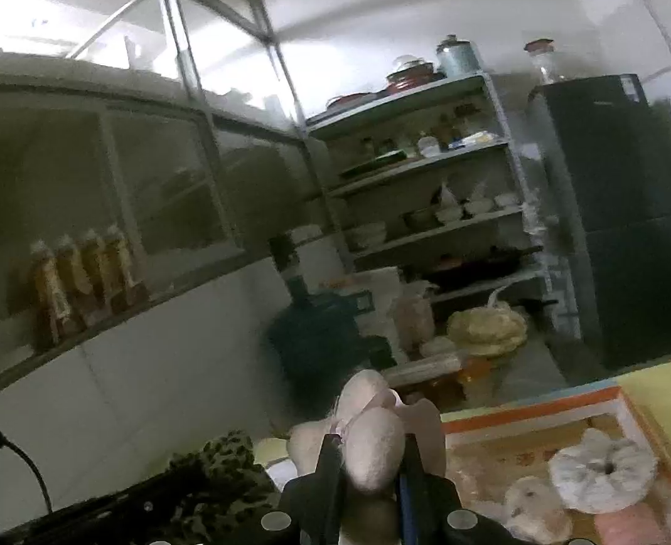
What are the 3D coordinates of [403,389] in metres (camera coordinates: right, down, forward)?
(0.189, 0.322, 1.026)

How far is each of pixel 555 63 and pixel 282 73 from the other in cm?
164.6

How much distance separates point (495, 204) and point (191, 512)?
1.936 m

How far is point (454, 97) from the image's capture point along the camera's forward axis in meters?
1.996

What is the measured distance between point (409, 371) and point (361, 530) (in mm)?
979

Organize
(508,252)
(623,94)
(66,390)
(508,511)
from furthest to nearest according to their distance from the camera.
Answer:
(508,252), (623,94), (66,390), (508,511)

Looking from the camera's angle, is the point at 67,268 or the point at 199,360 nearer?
the point at 67,268

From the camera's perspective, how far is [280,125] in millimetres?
2071

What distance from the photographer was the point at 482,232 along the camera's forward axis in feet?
6.815

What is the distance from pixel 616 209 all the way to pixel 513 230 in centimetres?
65.7

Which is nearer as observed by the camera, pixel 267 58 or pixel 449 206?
pixel 449 206

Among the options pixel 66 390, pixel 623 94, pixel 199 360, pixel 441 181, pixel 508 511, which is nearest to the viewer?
pixel 508 511

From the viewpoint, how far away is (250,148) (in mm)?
1682

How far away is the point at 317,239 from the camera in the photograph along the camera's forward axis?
1.825 m

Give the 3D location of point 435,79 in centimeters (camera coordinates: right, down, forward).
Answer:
(49.9, -106.2, 186.0)

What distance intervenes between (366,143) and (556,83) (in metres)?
1.139

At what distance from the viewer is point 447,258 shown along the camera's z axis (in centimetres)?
210.0

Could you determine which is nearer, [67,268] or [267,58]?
[67,268]

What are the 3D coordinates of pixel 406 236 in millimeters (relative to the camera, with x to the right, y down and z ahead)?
(369, -197, 2022)

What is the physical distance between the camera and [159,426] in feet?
2.166

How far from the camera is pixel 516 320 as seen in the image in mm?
1153

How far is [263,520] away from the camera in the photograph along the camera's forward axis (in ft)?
0.237

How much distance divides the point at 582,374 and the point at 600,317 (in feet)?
1.044
